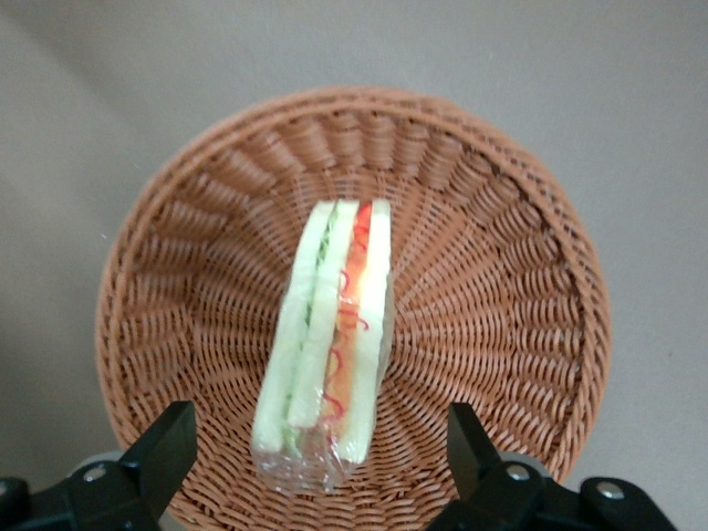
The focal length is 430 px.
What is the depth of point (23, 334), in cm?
29.8
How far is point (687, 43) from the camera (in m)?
0.280
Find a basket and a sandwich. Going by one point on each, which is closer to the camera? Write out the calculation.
Basket: pixel (503, 278), depth ≈ 28.3 cm
Sandwich: pixel (329, 337), depth ≈ 19.5 cm
Comparison: 19.5 < 28.3
Closer to the camera: sandwich
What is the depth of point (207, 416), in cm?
28.8
